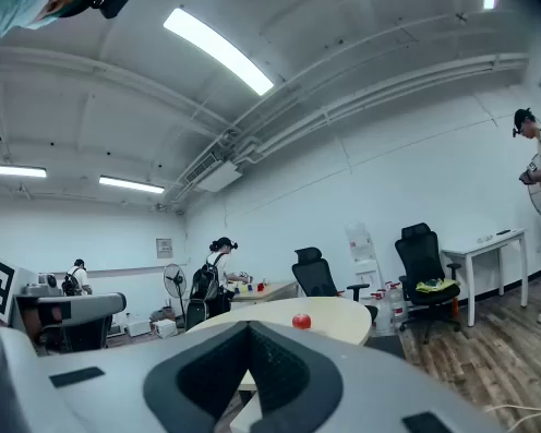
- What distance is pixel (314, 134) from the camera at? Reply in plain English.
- That's 2.80 metres.
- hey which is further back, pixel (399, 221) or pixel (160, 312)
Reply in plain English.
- Farther: pixel (160, 312)
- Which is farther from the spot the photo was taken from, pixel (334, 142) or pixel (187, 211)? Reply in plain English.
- Pixel (187, 211) is the farther one.
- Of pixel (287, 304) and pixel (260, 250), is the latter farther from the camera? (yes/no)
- Yes.
